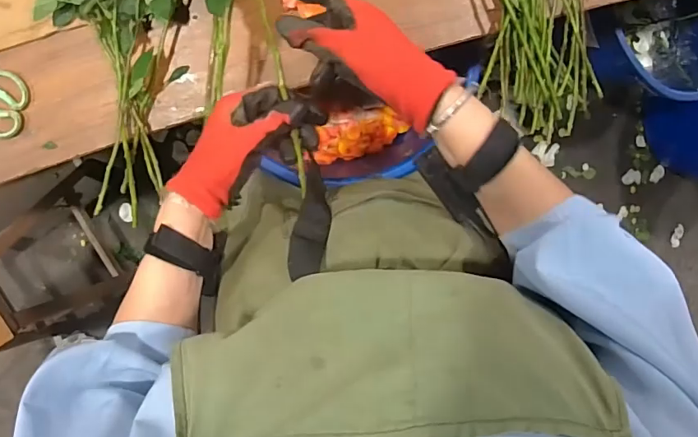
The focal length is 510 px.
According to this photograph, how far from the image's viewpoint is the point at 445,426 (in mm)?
252

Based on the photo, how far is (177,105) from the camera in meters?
0.59

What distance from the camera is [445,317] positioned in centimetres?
30.8

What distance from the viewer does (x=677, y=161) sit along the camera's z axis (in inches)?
55.05

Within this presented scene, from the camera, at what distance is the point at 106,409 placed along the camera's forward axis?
329 millimetres

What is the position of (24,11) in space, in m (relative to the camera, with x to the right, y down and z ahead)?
(-0.436, -0.277, 0.540)

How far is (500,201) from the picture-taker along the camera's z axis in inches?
15.22

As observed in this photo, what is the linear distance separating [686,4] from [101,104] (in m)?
1.31

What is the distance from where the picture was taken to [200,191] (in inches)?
17.15

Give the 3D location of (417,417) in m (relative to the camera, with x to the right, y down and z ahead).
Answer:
(0.040, 0.109, 0.260)

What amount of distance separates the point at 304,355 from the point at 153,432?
0.11 meters

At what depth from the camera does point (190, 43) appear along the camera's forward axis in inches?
23.12

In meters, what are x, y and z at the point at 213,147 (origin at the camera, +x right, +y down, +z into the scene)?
(-0.120, -0.063, 0.437)

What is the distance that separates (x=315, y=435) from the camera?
0.25 metres
